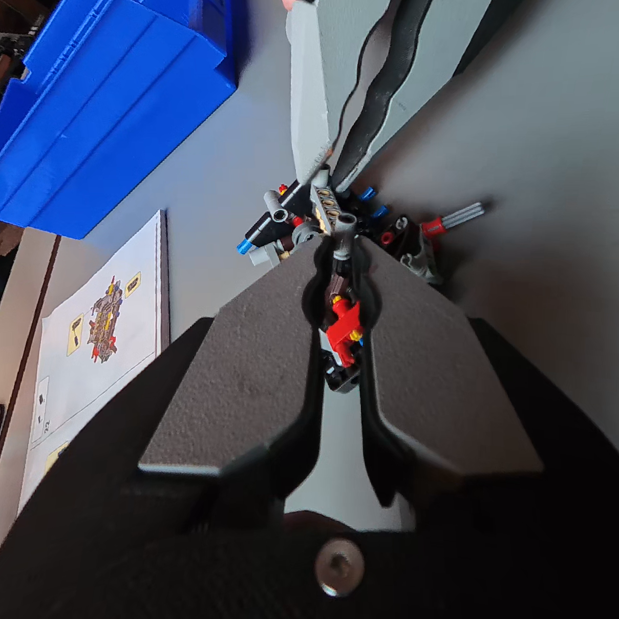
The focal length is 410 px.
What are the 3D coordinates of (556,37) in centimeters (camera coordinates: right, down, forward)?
(10.5, -11.6, 15.7)

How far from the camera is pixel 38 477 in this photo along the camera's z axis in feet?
1.15

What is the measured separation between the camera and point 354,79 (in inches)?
5.39

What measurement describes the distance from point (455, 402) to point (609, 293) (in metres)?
0.09

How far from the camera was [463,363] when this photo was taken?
3.22 inches

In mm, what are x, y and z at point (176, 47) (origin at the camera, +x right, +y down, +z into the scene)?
(-94, -193, 295)

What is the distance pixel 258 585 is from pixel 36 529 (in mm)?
34

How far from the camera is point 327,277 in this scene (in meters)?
0.12

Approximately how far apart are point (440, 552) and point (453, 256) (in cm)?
13.1

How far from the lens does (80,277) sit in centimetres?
44.7

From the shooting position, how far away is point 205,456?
0.229ft

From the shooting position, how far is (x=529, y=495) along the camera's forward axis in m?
0.06

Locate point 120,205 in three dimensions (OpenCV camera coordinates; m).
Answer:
(-0.189, -0.110, 0.433)

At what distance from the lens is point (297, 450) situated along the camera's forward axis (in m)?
0.07

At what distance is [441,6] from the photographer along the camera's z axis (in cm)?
13.0
